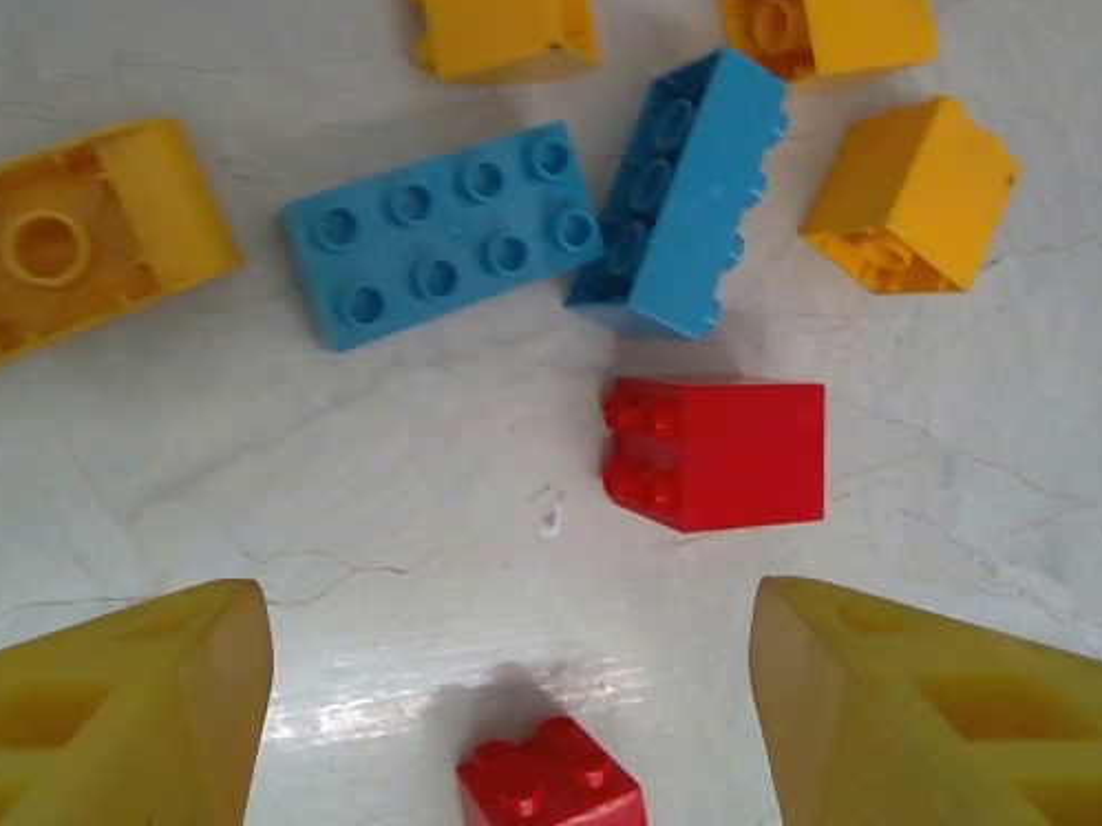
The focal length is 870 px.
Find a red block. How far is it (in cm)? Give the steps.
Position in the image: (718, 451)
Edges: (606, 454), (825, 460)
Apparent size = √((825 - 606)² + (460 - 454)²) = 219 px
True size ≈ 5.0 cm
Depth = focal length × true size / apparent size = 870 × 5.0 / 219 = 19.9 cm
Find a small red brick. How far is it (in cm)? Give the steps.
Position in the image: (548, 782)
Edges: (458, 770), (623, 770)
Apparent size = 623 - 458 = 165 px
True size ≈ 3.8 cm
Depth = focal length × true size / apparent size = 870 × 3.8 / 165 = 20.0 cm
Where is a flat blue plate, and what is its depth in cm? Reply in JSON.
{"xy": [442, 235], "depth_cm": 17.8}
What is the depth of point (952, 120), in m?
0.214
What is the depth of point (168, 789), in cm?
6.7
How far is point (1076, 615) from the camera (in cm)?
27.2
